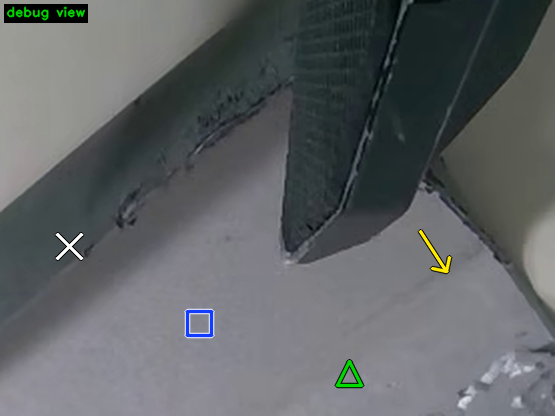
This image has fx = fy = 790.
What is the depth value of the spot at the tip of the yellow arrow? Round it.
Close to 16 centimetres.
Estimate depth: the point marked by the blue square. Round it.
That's 16 centimetres.
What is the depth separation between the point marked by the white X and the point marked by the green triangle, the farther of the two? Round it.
The point marked by the green triangle is 4 centimetres farther back.
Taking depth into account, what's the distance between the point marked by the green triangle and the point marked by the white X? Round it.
Roughly 7 centimetres in a straight line.
